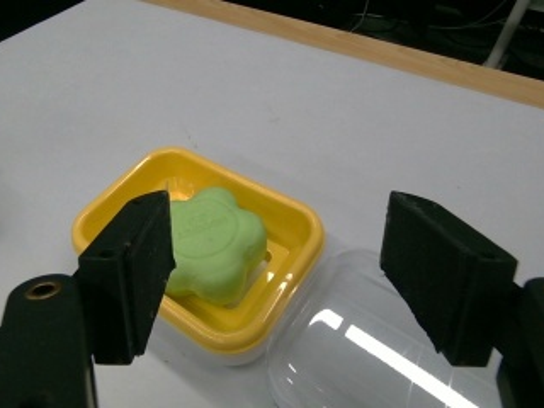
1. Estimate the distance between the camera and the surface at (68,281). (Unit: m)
Around 0.065m
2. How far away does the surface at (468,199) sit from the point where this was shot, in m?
Around 0.255m
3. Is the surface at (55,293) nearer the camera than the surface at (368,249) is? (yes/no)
Yes
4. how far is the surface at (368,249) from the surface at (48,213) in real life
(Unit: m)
Around 0.222m
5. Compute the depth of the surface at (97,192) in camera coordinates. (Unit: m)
Around 0.267m
